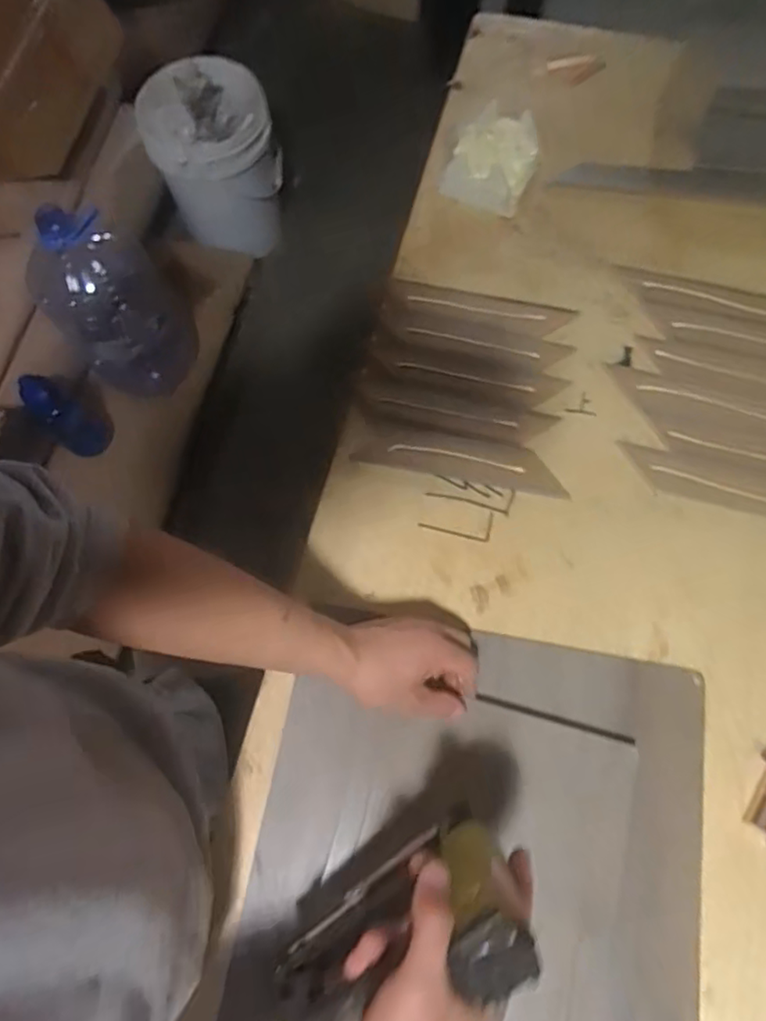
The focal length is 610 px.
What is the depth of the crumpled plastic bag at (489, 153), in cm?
73.2
